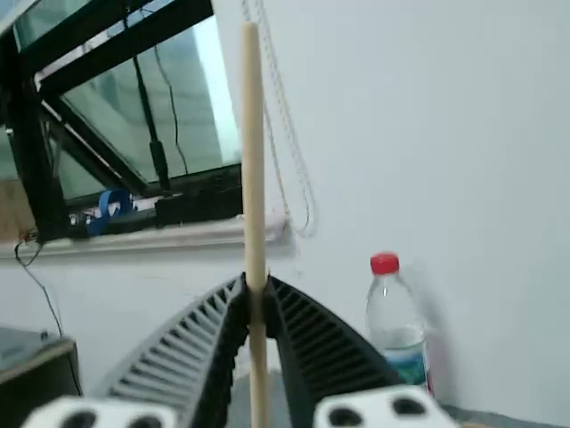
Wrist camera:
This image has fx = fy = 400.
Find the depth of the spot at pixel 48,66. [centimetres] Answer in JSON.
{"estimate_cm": 113}

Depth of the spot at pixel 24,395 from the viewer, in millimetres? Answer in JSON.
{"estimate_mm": 1155}

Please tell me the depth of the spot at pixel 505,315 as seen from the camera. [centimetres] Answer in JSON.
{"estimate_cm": 46}

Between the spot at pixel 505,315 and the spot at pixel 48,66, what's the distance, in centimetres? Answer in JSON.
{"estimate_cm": 125}

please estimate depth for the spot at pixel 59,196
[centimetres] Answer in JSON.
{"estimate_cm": 125}

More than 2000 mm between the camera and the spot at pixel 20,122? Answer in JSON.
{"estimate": false}

